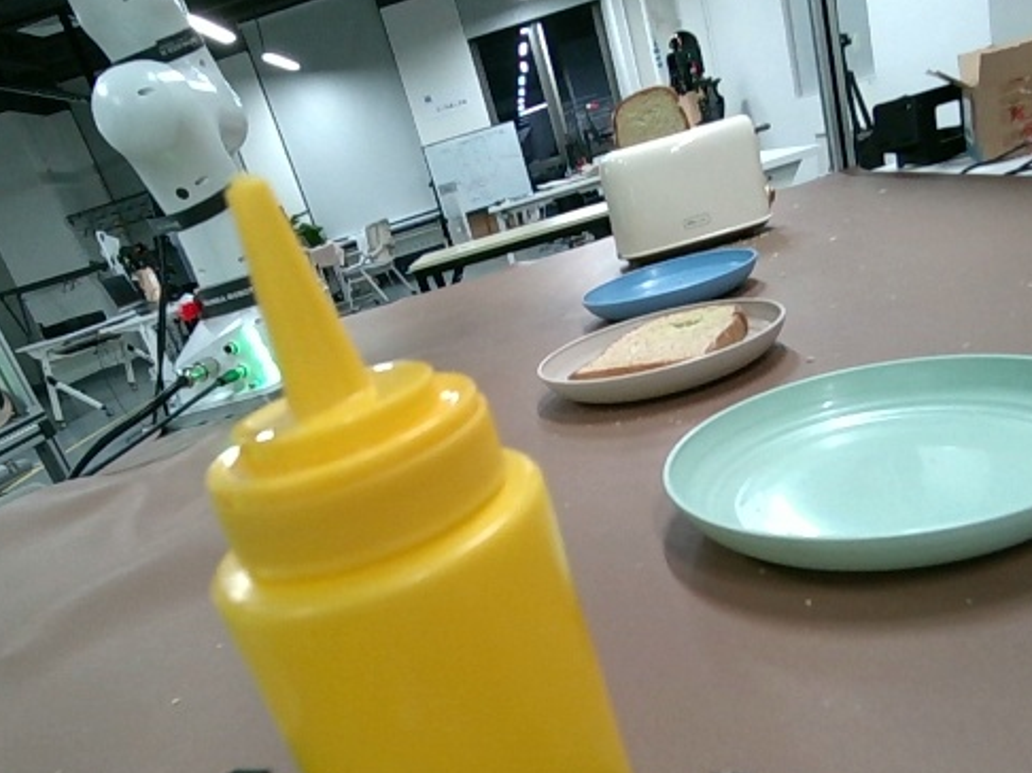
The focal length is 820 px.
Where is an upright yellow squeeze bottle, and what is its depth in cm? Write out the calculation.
Position in the image: (423, 689)
Edge pixels: (244, 656), (565, 558)
Span in the image = √((565 - 244)² + (656 - 558)²) = 336 px
True span ≈ 4.3 cm
Depth = focal length · true span / span in the image = 820 · 4.3 / 336 = 10.5 cm
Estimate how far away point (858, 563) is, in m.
0.293
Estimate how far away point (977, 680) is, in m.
0.245
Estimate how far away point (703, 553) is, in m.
0.364
